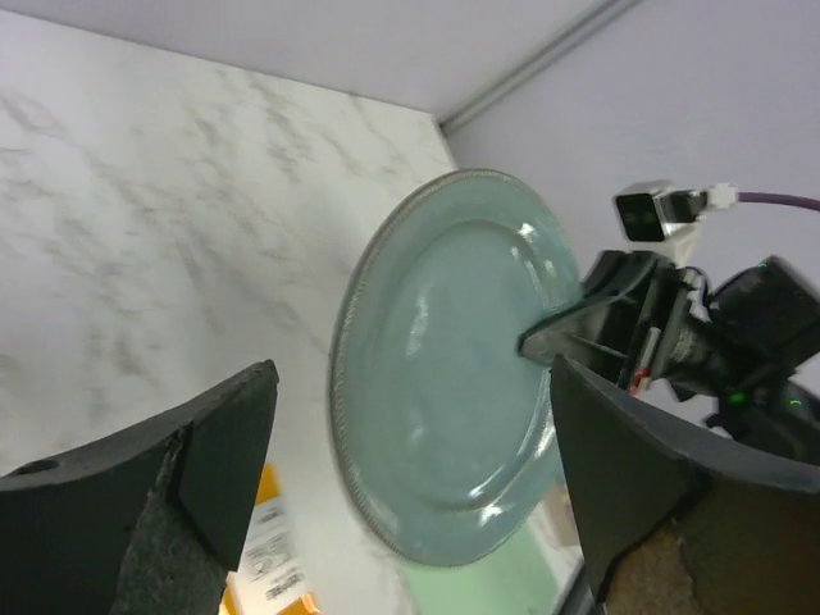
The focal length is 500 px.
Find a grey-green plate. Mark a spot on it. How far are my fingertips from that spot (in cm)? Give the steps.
Where the fingertips would meet: at (411, 372), depth: about 14.9 cm
Grey-green plate: at (442, 429), depth: about 27.4 cm
Forward = object depth - fingertip depth = 27.4 - 14.9 = 12.5 cm
Right of the fingertips: about 1.5 cm
Down from the fingertips: about 4.7 cm
Total distance = sqrt(forward^2 + right^2 + down^2) = sqrt(12.5^2 + 1.5^2 + 4.7^2) = 13.4 cm
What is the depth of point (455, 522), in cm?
27.1
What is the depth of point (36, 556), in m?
0.06
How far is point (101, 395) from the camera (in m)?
0.32
